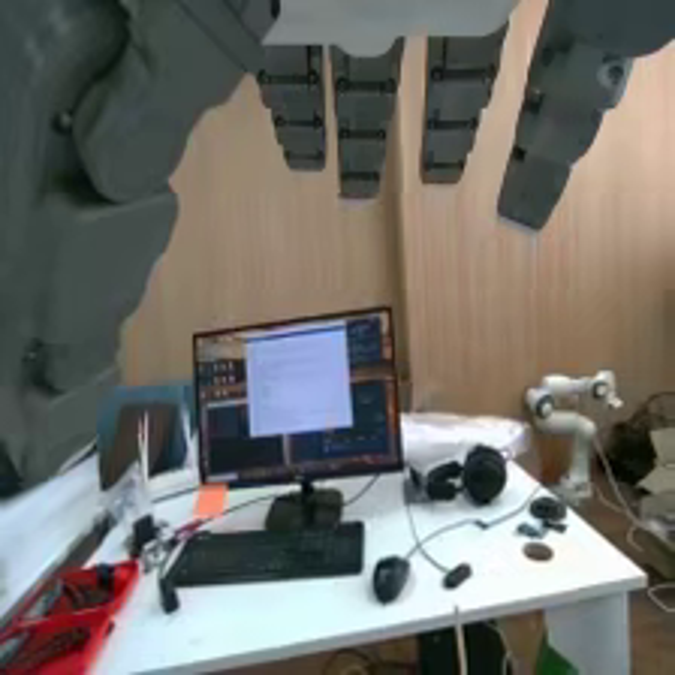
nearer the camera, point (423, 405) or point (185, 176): point (423, 405)
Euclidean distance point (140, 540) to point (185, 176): 2.0 metres
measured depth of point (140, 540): 1.0 metres
